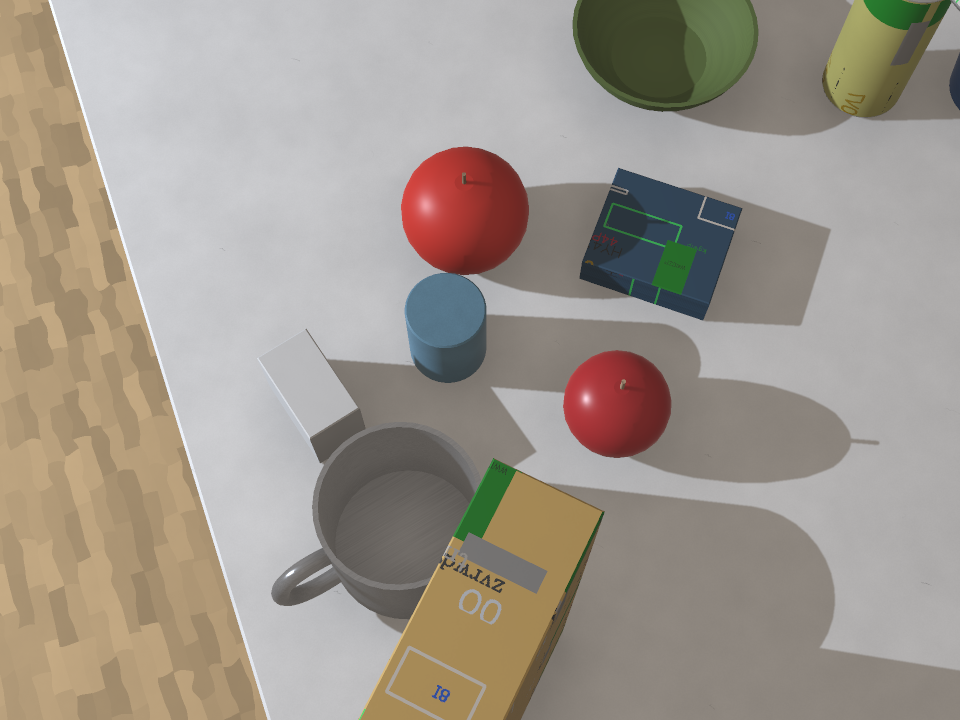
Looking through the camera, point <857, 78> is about 83.0cm away.
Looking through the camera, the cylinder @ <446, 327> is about 75.1cm away.
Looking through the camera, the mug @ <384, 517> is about 76.9cm away.
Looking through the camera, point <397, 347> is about 81.2cm away.
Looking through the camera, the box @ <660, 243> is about 80.7cm away.
